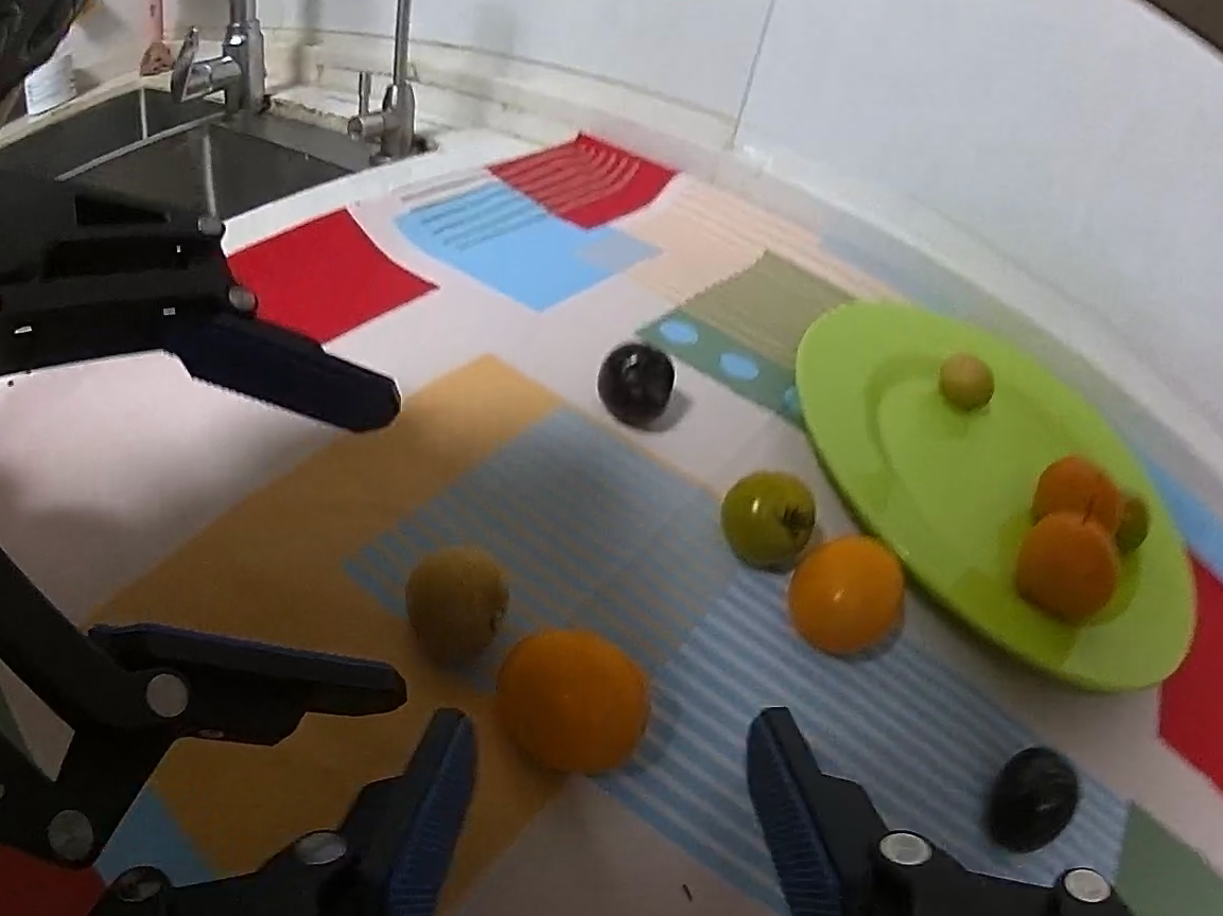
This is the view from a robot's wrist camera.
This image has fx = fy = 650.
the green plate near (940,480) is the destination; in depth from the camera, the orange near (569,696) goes farther
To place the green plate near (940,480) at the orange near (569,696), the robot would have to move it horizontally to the left in the image.
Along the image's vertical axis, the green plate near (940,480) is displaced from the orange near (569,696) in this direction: up.
